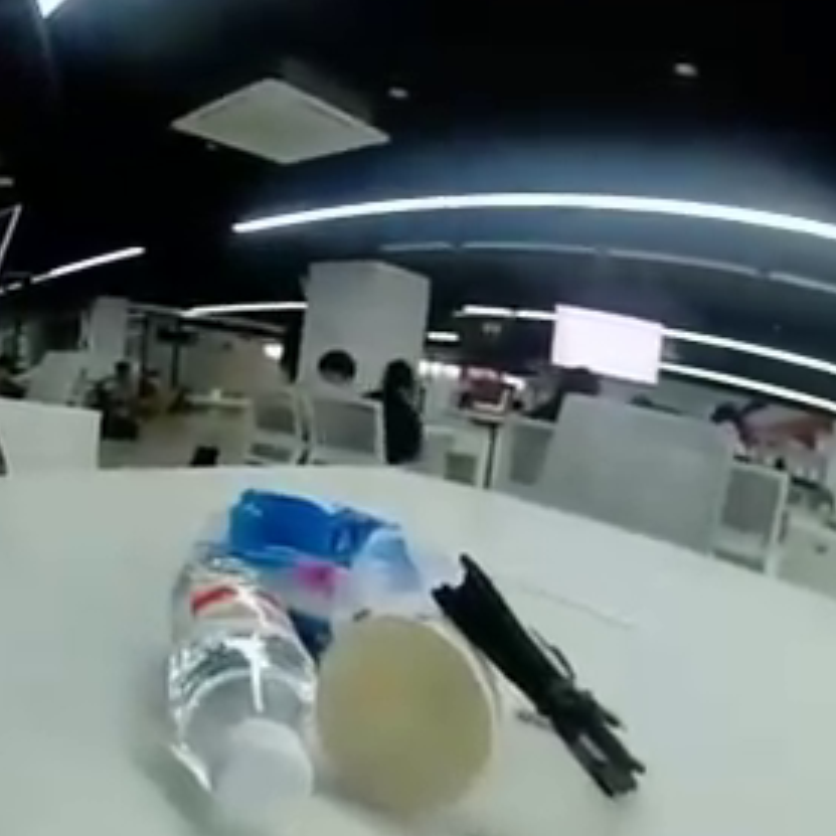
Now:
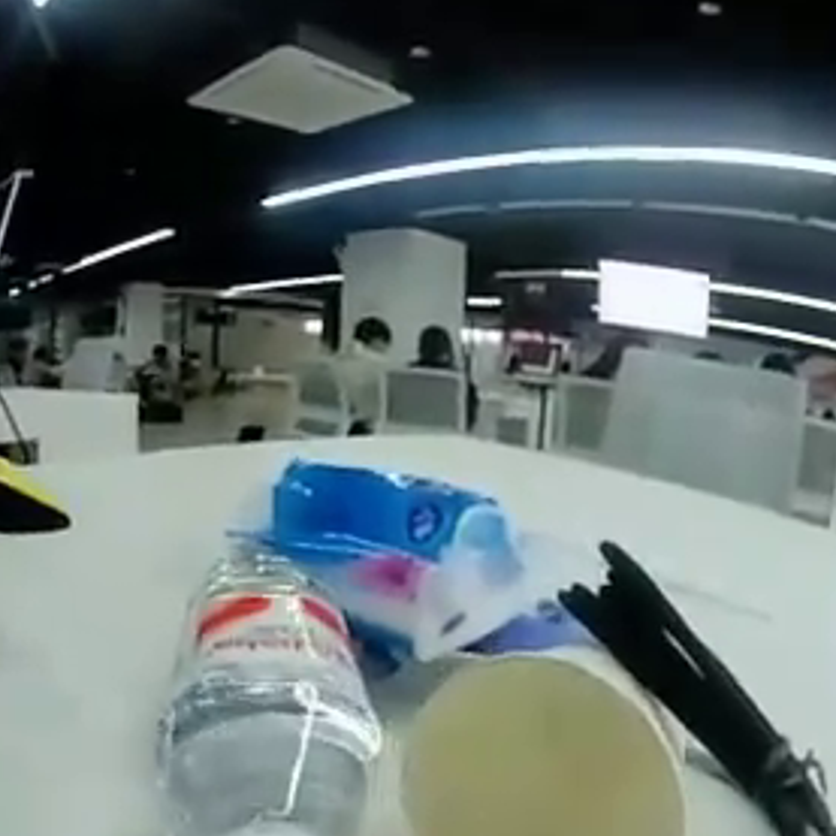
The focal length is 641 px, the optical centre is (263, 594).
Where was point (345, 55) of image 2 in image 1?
[327, 92]
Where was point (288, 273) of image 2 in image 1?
[252, 297]
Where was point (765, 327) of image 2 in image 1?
[719, 374]
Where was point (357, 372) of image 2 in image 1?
[311, 400]
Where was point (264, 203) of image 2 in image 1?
[235, 229]
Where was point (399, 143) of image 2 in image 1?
[371, 178]
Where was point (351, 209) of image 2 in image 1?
[319, 240]
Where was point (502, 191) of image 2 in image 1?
[466, 231]
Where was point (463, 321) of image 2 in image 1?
[421, 355]
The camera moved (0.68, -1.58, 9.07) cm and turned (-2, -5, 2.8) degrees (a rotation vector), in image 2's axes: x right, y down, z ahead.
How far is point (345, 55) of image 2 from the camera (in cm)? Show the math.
Match in image 1: (327, 92)
Lens distortion: too large to triangulate
Depth ≈ 240.4 cm
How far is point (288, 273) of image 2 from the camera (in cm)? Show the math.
Match in image 1: (252, 297)
Lens distortion: too large to triangulate
Depth ≈ 492.7 cm
